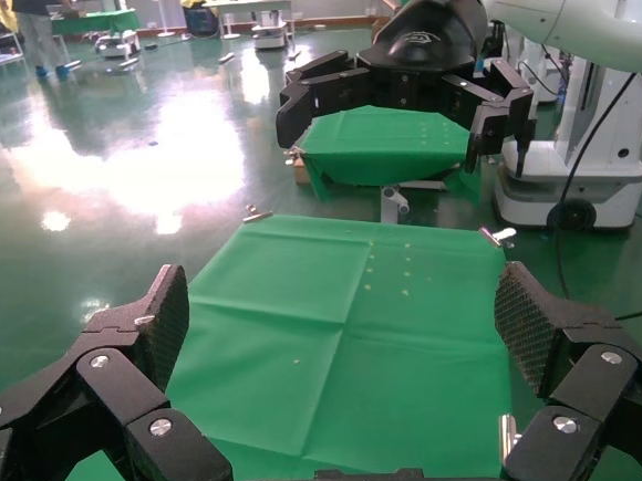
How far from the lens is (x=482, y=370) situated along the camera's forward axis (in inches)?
28.43

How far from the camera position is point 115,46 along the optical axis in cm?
526.1

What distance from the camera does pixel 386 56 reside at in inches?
12.55

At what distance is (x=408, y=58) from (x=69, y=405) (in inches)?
11.30

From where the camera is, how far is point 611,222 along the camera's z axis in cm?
192.5

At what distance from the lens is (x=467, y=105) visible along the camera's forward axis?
30.0cm

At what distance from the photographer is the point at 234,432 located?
62.4 centimetres

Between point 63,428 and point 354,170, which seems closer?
point 63,428

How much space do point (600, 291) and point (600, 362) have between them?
176.3 cm

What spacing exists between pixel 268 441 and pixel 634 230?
75.39 inches

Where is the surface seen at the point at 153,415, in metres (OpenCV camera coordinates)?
(-0.032, 0.033, 0.089)

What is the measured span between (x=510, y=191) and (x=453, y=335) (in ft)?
4.354

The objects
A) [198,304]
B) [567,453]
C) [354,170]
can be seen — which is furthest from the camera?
[354,170]

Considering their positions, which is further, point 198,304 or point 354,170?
point 354,170

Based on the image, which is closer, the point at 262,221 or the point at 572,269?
the point at 262,221

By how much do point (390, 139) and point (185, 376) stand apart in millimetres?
1090

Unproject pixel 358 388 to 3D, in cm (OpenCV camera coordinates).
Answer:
(5.3, 21.4, 69.1)

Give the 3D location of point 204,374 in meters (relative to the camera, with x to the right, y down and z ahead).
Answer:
(-0.174, 0.199, 0.706)

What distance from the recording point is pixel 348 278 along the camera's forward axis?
3.016 feet

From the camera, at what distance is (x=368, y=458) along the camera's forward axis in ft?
1.961

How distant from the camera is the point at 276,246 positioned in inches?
39.46

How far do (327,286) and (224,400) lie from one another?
30.5 centimetres

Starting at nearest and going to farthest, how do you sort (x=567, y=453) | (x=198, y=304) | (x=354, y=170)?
(x=567, y=453) → (x=198, y=304) → (x=354, y=170)
